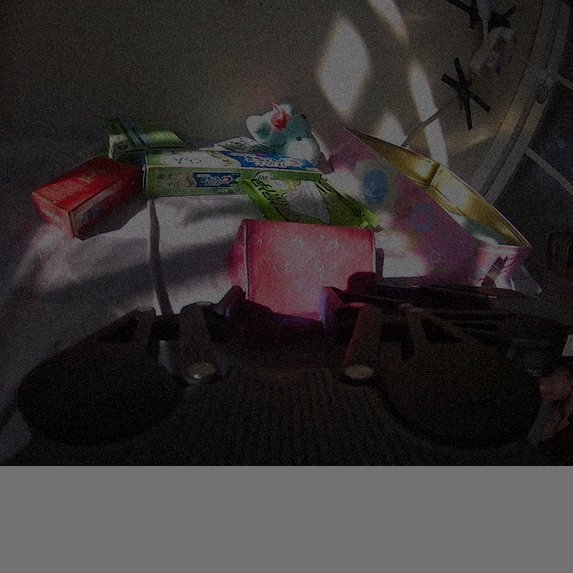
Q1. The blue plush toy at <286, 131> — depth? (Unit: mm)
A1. Maybe 329 millimetres.

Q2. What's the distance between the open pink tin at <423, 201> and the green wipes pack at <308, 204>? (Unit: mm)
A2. roughly 126 millimetres

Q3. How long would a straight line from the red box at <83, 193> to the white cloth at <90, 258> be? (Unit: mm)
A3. About 50 millimetres.

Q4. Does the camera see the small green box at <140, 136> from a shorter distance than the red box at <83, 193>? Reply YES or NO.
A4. NO

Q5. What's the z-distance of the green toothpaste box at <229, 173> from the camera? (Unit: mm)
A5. About 246 millimetres.

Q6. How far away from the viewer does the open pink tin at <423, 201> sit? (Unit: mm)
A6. 254 millimetres or so.

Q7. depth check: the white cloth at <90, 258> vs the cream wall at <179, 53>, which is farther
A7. I'd go with the cream wall.

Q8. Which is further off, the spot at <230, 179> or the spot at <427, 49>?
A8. The spot at <427, 49> is more distant.

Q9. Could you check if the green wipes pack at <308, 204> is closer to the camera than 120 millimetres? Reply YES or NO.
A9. NO

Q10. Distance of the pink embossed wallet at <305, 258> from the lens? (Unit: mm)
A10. Roughly 154 millimetres.

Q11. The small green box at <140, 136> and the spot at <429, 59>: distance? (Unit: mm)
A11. About 494 millimetres.

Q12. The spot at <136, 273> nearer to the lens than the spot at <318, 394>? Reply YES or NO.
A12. NO

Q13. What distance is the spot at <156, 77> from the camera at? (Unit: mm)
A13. Its depth is about 292 millimetres.

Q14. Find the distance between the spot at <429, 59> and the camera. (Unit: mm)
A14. I'd say 362 millimetres.

